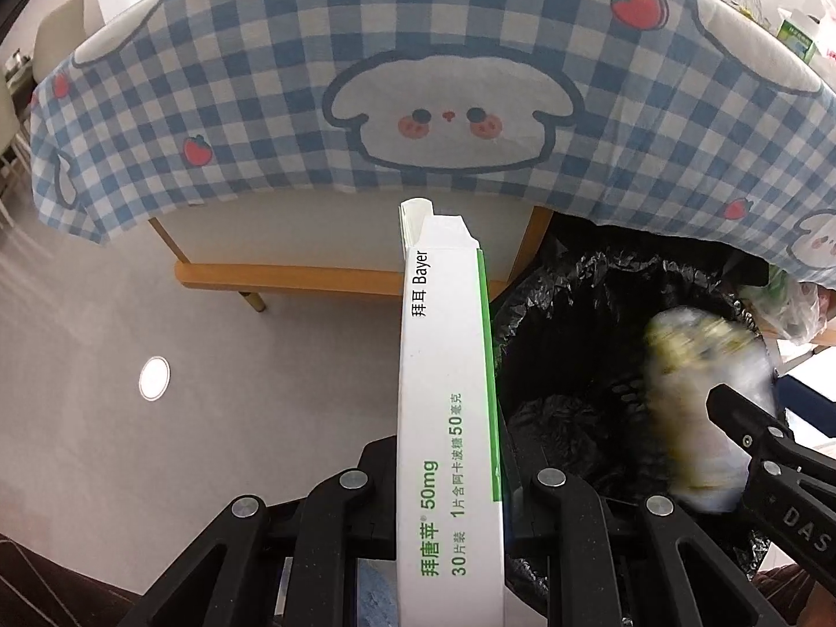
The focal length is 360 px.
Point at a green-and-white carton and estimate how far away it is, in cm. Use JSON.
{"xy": [448, 477], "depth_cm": 6.4}
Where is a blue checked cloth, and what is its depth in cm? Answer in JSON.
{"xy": [580, 82], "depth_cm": 12.8}
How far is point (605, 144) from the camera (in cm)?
15.8
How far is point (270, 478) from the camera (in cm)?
40.5
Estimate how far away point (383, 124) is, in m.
0.160
